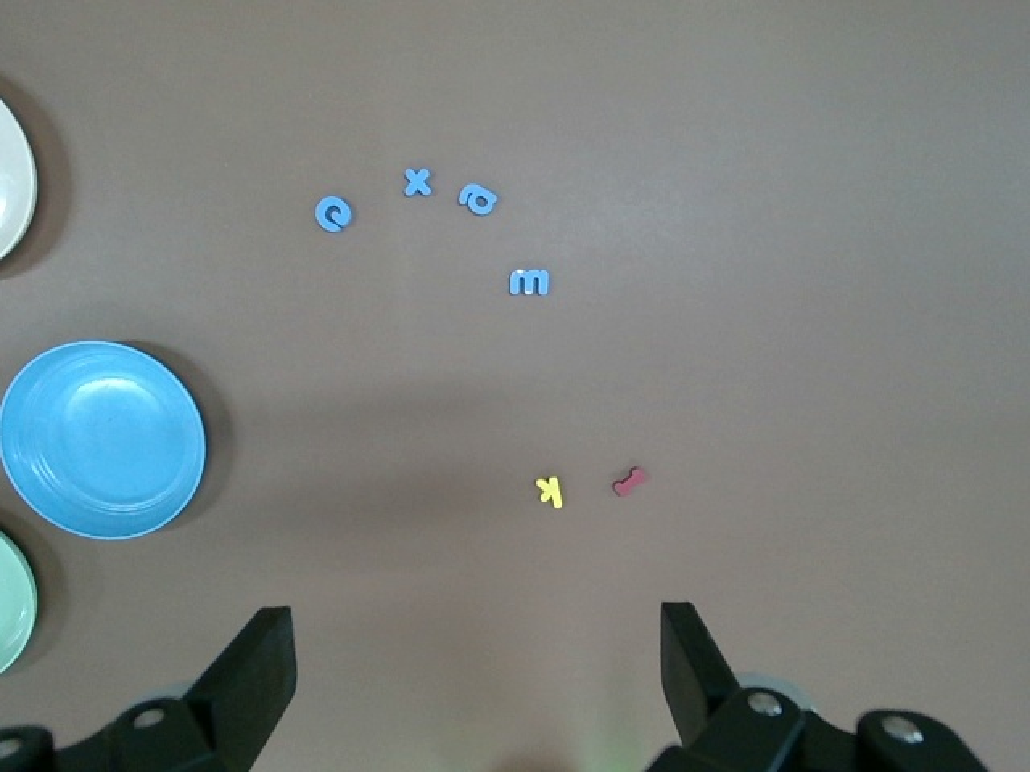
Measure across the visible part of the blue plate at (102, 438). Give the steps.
True size ≈ 19.7 cm
Edges: (103, 341), (103, 539)
Apparent size = 539 − 341 = 198 px
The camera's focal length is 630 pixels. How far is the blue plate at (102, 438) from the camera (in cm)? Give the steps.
Depth = focal length × true size ÷ apparent size = 630 × 19.7 ÷ 198 = 62.7 cm
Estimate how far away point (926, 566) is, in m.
0.662
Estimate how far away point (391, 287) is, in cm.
60.7
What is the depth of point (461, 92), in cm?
58.1
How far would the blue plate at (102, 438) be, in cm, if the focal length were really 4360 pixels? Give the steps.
Depth = focal length × true size ÷ apparent size = 4360 × 19.7 ÷ 198 = 433.8 cm
